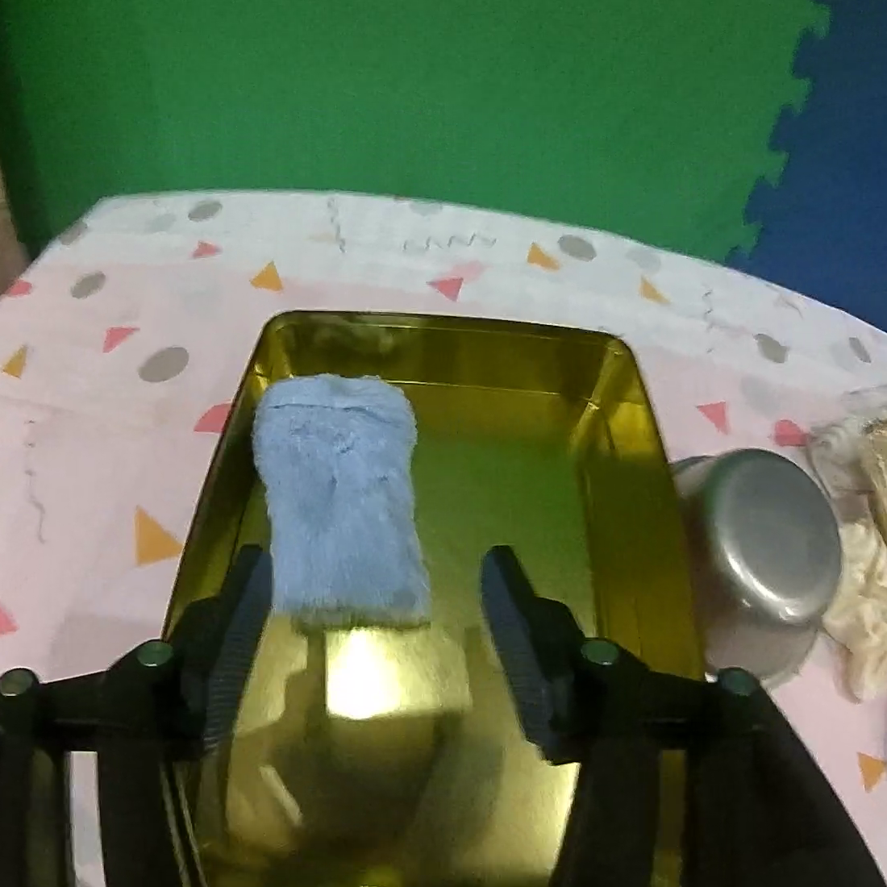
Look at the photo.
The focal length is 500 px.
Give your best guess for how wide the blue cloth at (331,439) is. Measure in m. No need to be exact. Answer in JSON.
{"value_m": 0.06}

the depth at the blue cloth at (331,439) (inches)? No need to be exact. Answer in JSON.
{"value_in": 8}

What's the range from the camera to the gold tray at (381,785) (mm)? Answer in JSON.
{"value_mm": 148}

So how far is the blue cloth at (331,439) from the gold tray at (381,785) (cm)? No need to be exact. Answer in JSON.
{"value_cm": 14}

